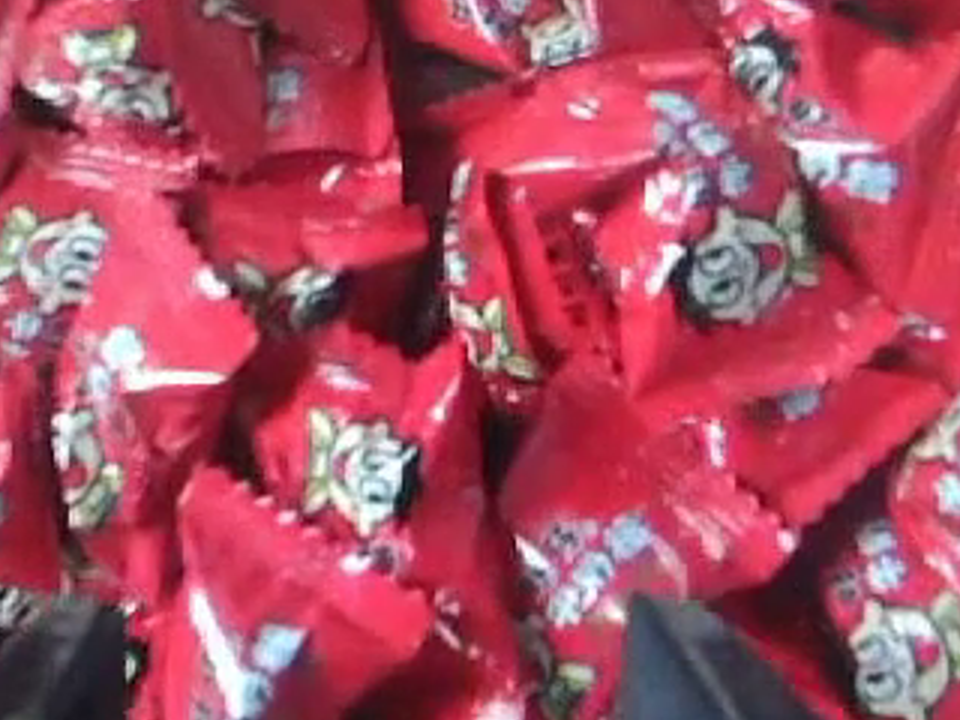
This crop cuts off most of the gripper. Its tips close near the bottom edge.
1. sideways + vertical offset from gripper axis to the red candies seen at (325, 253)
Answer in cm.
0.5 left, 2.0 up
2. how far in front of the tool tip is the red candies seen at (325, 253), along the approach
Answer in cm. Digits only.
5.6
